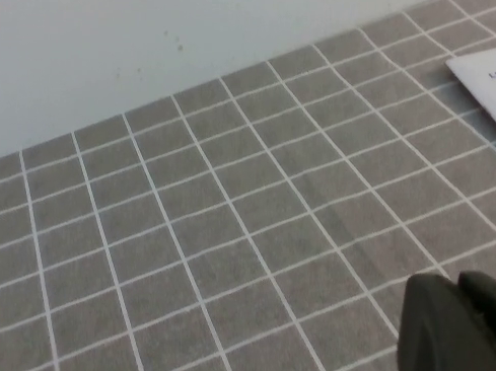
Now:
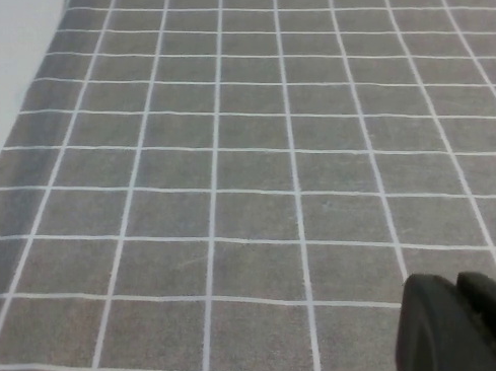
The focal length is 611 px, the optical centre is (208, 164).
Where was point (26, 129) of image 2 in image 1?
out of view
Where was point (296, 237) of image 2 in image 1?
out of view
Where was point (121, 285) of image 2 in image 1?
out of view
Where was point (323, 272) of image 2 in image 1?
out of view
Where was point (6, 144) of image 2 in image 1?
out of view
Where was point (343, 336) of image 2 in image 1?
out of view
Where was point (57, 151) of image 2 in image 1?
out of view
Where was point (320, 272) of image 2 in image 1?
out of view
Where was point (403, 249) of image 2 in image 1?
out of view
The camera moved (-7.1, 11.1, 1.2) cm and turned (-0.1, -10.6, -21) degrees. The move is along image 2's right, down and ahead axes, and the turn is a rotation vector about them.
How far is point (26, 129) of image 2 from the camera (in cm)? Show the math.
Same point in image 1: out of view, so can't triangulate
Estimated depth: about 43.2 cm
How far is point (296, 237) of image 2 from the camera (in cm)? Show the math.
Same point in image 1: out of view, so can't triangulate
Estimated depth: about 34.8 cm
